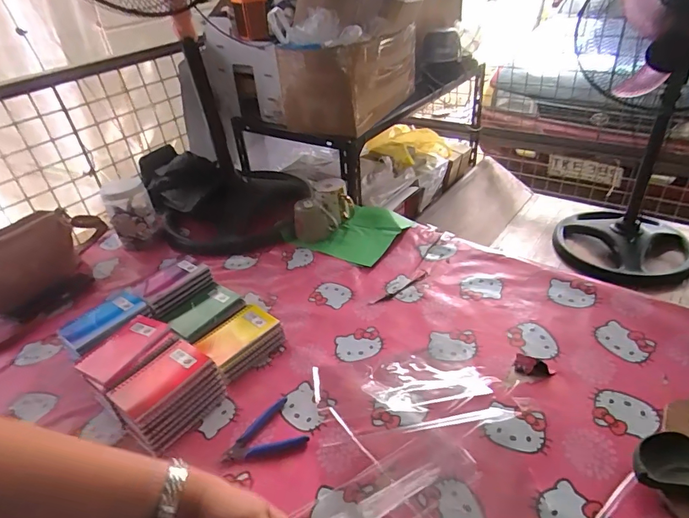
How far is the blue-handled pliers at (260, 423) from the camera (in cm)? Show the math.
Opposite edges: (286, 397), (224, 460)
Real span parallel to the image plane ≈ 12.9 cm
Span in the image = √((286 - 224)² + (460 - 397)²) = 88 px
Focal length ≈ 430 px
Depth = focal length · real span / span in the image = 430 · 12.9 / 88 = 63.0 cm
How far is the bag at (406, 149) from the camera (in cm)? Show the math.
Opposite edges: (361, 155), (440, 136)
Real span parallel to the image plane ≈ 29.5 cm
Span in the image = √((440 - 361)² + (155 - 136)²) = 81 px
Depth = focal length · real span / span in the image = 430 · 29.5 / 81 = 156.6 cm
